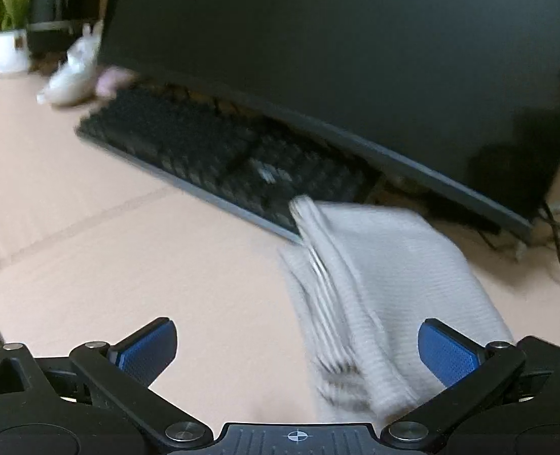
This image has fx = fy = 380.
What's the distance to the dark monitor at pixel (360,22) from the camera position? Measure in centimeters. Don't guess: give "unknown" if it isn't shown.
Its depth is about 32.8cm.
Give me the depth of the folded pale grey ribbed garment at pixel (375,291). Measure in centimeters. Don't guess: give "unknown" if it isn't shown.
I'd estimate 24.6cm.
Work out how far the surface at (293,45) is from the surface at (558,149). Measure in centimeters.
That's roughly 27.9cm.
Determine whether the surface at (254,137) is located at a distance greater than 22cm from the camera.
yes
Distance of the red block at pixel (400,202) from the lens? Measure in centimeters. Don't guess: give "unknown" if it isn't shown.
unknown
